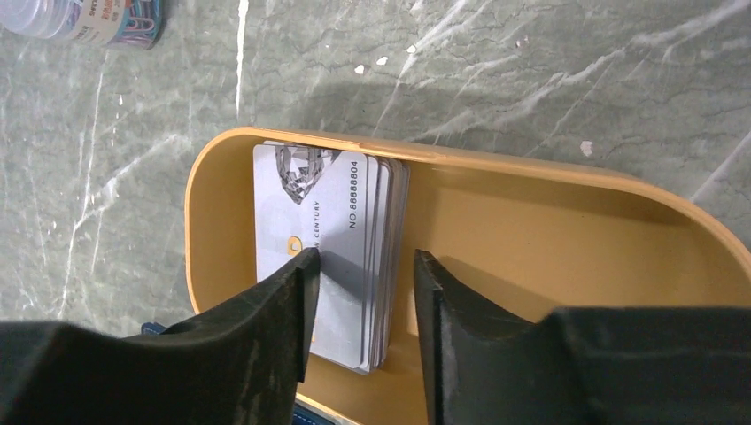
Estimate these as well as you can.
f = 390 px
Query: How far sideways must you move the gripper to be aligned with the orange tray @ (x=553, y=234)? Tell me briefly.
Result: Measured sideways from the fingers, the position of the orange tray @ (x=553, y=234) is 2.6 inches right.
